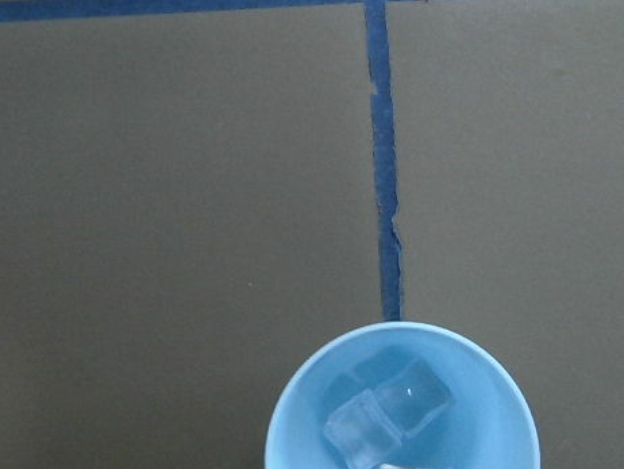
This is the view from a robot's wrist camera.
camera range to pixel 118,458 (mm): 262
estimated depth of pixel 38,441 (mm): 265
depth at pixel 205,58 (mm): 277
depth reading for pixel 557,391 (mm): 253
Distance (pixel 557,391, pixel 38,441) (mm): 215
